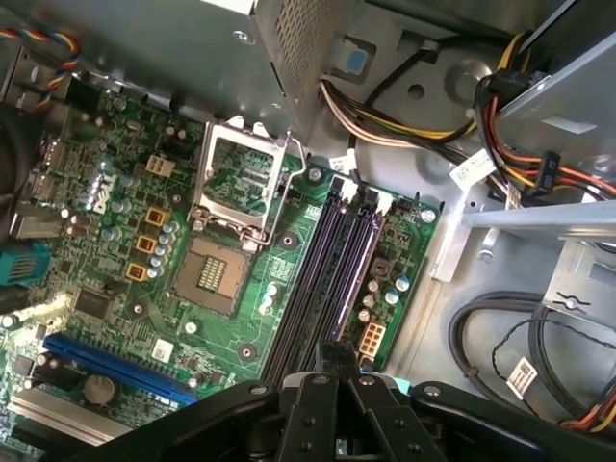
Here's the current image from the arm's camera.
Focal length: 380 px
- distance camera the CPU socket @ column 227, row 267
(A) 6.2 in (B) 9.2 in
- B
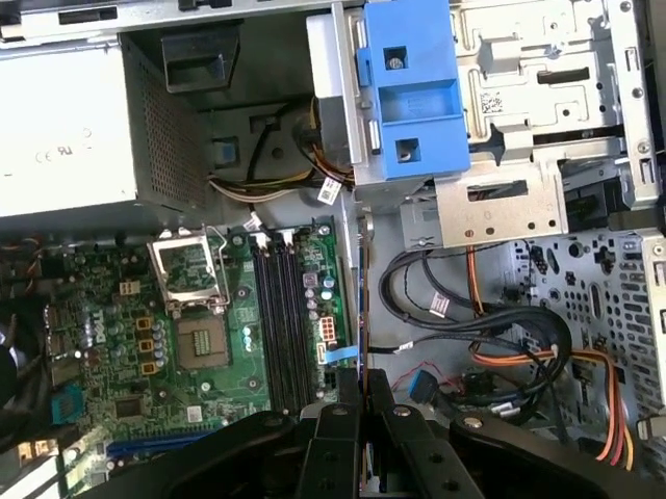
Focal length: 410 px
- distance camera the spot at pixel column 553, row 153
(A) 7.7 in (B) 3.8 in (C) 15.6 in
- A
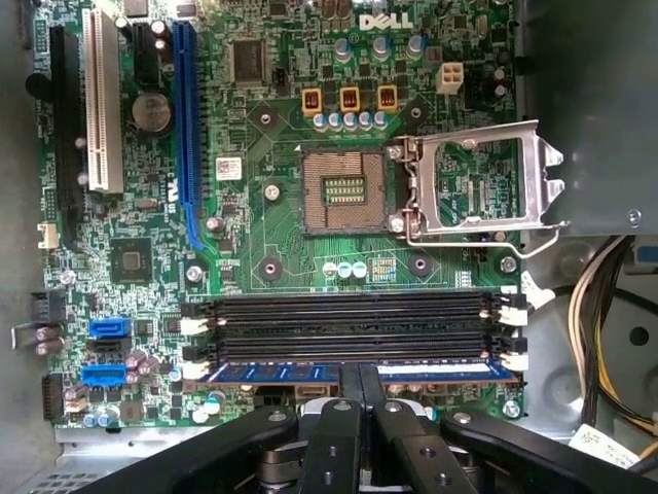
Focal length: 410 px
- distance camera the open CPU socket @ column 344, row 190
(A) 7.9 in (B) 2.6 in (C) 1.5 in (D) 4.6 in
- A
